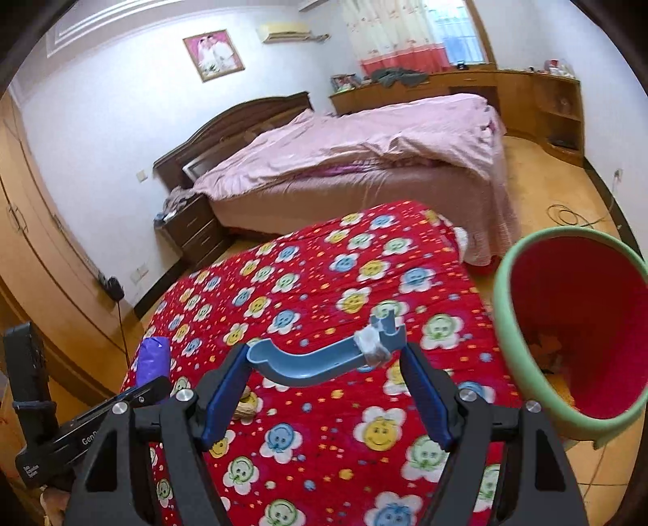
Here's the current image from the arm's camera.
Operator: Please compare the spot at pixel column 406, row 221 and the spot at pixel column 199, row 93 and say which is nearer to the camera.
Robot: the spot at pixel column 406, row 221
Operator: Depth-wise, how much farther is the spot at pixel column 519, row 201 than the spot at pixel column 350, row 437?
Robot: 935 millimeters
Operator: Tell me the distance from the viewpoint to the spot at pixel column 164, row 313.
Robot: 440 millimeters
